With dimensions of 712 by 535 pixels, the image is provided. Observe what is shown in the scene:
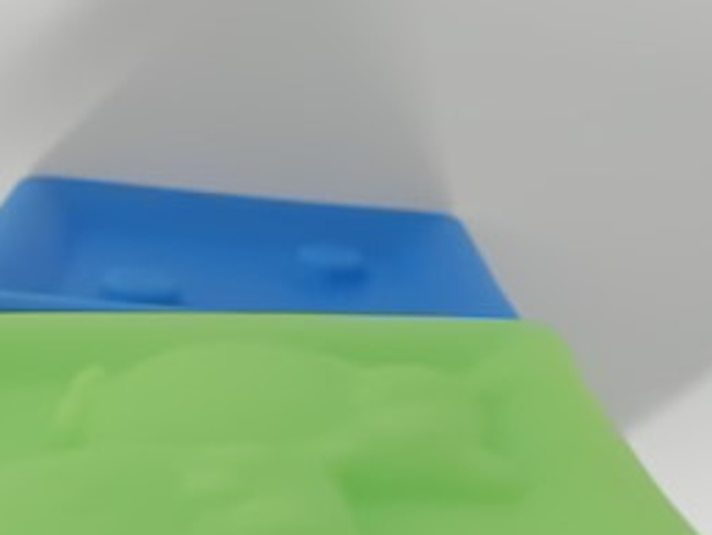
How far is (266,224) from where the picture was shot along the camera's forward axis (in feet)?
0.526

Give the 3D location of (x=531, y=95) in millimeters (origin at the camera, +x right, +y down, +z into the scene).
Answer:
(20, -20, 166)

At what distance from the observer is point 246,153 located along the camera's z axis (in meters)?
0.165

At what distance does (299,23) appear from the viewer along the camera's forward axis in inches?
6.36

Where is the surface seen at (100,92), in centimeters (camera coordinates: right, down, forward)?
(-3.0, -2.0, 16.2)

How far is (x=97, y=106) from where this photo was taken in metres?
0.162

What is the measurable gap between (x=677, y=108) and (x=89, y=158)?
6.9cm

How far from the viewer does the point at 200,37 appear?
0.161 metres

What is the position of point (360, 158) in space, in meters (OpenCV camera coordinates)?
(0.000, -0.013, 0.166)

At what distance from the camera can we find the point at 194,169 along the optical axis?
0.165 meters

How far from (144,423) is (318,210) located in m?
0.078

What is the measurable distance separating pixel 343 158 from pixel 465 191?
15 millimetres

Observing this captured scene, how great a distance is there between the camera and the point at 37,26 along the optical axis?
159mm

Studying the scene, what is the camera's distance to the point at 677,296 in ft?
0.572

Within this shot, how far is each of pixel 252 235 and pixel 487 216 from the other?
3.0 centimetres

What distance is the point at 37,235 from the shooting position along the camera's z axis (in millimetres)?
141
